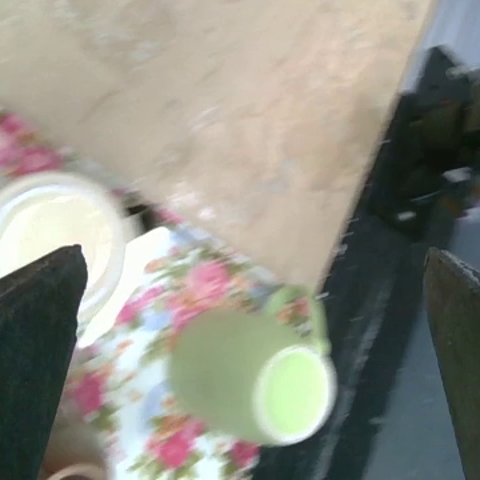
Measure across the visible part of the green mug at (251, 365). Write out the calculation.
True size ≈ 9.3 cm
Opposite edges: (234, 310), (276, 444)
Size in pixels = √((276 - 234)² + (444 - 310)²) = 140 px
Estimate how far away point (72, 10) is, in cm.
39.4
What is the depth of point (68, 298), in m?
0.14
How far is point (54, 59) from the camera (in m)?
0.38
